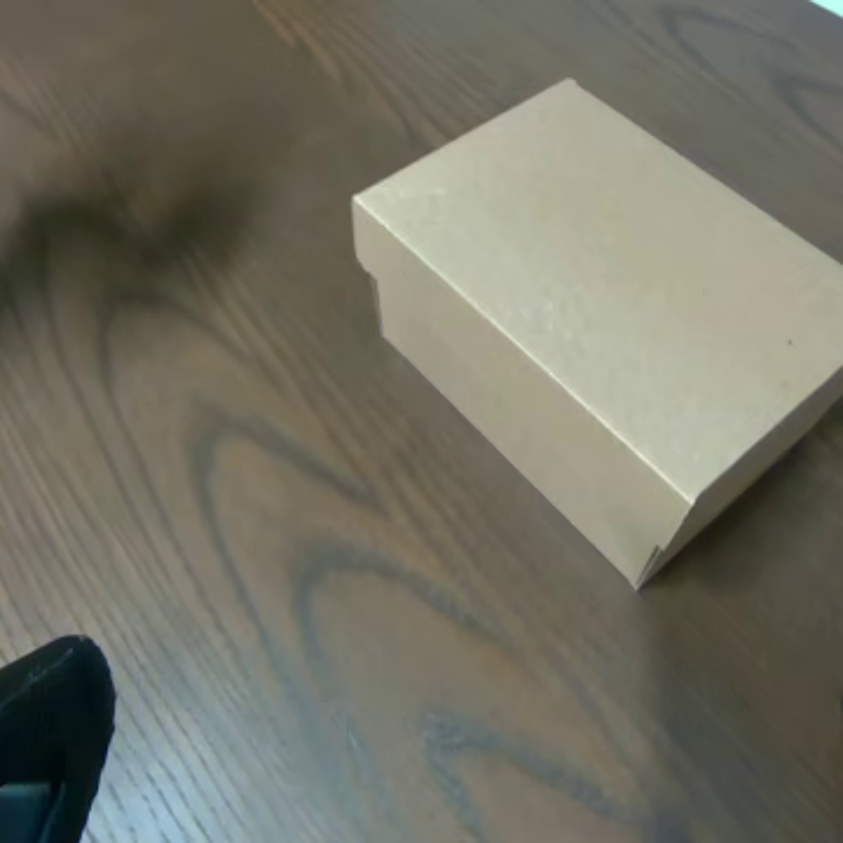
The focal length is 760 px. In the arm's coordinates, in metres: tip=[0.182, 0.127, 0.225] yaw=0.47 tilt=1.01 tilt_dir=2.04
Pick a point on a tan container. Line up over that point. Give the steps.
Tan container: pixel (642, 336)
Going straight down, the gripper lands: below the image
Offset right in the image ≈ 0.064 m
Offset up in the image ≈ 0.166 m
Image right, in the arm's axes = (cos(yaw), sin(yaw)) = (cos(0.47), sin(0.47)) = (0.892, 0.453)
Image up, in the arm's axes = (-sin(yaw), cos(yaw)) = (-0.453, 0.892)
Move = offset right × image right + offset up × image up = 0.064 × (0.892, 0.453) + 0.166 × (-0.453, 0.892) = (-0.018, 0.177) m
Goal = tip + move = (0.182, 0.127) + (-0.018, 0.177) = (0.164, 0.304) m
Length of the move = √((-0.018)² + 0.177²) = 0.178 m
Lined up to begin with (within 0.02 m)? 0.178 ≥ 0.02, so no
